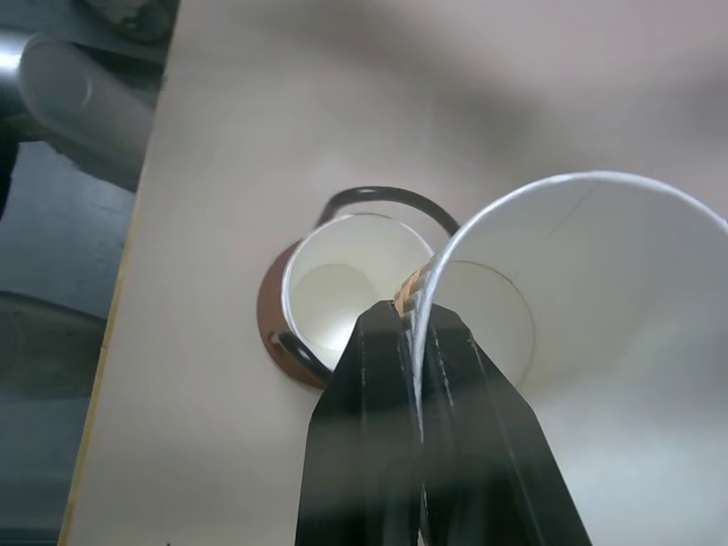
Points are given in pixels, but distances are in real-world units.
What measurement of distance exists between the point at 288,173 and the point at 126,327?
0.460 feet

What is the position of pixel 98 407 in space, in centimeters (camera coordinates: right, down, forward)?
(-15.2, 7.8, 26.0)

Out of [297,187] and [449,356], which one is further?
[297,187]

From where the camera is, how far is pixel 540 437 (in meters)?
0.062

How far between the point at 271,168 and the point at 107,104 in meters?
0.237

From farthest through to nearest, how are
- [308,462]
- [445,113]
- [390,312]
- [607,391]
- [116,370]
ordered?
[445,113], [116,370], [607,391], [390,312], [308,462]

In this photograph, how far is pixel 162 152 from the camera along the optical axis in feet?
0.949

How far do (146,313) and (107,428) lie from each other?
0.069 m

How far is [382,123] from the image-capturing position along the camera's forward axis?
1.074 feet

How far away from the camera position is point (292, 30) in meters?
0.326

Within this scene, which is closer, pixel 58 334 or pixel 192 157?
pixel 192 157

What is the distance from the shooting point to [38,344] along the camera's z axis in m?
0.396

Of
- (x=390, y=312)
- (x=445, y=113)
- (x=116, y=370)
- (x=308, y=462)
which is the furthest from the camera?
(x=445, y=113)

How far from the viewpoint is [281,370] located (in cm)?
28.0

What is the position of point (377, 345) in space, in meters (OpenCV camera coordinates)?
(0.003, 0.011, 0.072)

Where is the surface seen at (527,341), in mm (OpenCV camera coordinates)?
(55, 23, 148)

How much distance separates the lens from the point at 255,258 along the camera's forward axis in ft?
0.949

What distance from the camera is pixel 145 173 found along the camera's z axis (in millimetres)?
284

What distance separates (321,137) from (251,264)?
10.3 centimetres

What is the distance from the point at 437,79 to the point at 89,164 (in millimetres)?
368

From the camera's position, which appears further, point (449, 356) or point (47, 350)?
point (47, 350)

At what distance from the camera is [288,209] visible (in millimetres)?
300

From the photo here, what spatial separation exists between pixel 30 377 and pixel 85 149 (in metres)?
0.219
